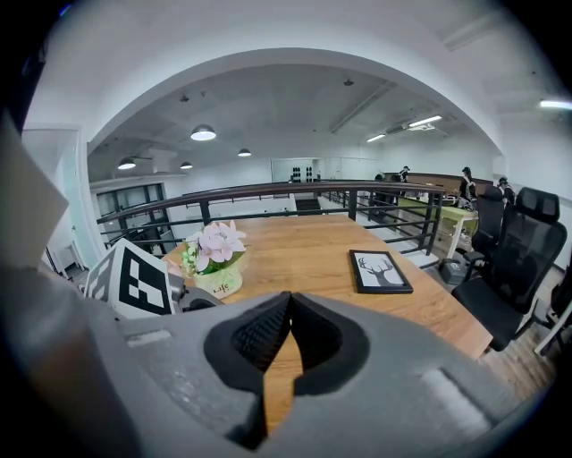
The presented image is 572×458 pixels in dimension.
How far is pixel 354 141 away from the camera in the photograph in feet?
16.457

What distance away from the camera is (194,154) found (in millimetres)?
4569

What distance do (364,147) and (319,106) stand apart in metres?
3.142

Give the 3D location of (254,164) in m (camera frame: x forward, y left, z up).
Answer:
(5.289, 1.407, 2.614)

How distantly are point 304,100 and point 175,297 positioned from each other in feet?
15.085

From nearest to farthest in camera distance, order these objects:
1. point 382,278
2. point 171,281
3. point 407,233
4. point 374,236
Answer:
point 171,281, point 382,278, point 374,236, point 407,233

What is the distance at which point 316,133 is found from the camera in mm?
4747

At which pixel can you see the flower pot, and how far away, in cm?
(215, 255), 24.2 cm

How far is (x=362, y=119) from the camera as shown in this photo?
375.4 centimetres

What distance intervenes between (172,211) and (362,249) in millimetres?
6330

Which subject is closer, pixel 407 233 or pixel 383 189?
pixel 383 189

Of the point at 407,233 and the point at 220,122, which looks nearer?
the point at 407,233

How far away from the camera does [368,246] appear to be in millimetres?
513

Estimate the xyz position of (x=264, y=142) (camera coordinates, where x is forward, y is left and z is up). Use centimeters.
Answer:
(479.0, 90.0, 329.4)

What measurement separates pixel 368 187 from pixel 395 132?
5.176 metres

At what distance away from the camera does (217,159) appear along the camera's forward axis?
4.898 m

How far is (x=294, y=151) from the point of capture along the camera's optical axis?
5.152 meters

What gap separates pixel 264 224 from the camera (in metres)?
0.846

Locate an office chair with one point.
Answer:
(523,241)
